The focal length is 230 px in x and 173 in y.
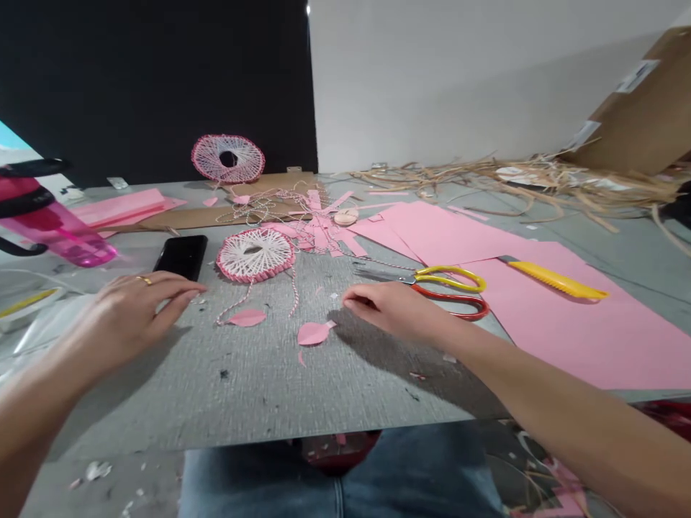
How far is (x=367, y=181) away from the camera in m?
0.724

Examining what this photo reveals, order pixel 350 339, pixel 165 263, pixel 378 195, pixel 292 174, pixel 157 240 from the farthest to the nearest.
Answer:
pixel 292 174, pixel 378 195, pixel 157 240, pixel 165 263, pixel 350 339

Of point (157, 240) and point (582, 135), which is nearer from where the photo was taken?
point (157, 240)

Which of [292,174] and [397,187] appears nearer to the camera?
[397,187]

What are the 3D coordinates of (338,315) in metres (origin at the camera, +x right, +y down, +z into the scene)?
(-0.011, 0.108, 0.329)

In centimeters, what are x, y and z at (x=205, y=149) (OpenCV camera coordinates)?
(-39.9, -41.2, 60.6)

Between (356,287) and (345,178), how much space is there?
604mm

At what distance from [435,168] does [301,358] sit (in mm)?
853

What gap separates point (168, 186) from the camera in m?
0.674

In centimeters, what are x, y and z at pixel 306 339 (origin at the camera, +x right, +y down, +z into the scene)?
(-5.3, 14.1, 29.5)

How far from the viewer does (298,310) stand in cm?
33.3

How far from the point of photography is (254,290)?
355 millimetres

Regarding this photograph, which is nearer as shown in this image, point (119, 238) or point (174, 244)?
point (174, 244)

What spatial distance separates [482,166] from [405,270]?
2.276 feet

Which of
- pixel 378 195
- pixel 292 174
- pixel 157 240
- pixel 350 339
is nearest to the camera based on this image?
pixel 350 339

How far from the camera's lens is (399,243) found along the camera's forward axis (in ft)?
1.526

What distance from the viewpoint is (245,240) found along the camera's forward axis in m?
0.432

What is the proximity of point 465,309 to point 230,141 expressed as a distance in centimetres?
78.6

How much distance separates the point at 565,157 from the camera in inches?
33.45

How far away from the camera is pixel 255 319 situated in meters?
0.316

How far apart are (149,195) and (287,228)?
503 millimetres

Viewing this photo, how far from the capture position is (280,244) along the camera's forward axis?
0.427m

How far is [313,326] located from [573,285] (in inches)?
16.03
